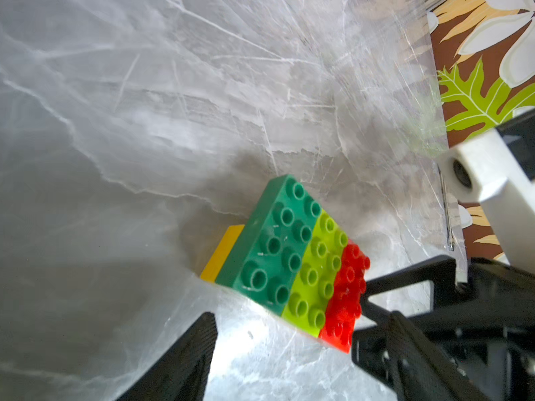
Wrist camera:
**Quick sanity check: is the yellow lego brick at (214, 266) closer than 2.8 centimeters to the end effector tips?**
No.

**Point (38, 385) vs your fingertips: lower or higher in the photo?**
Lower.

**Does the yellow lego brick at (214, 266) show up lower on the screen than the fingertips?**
No.

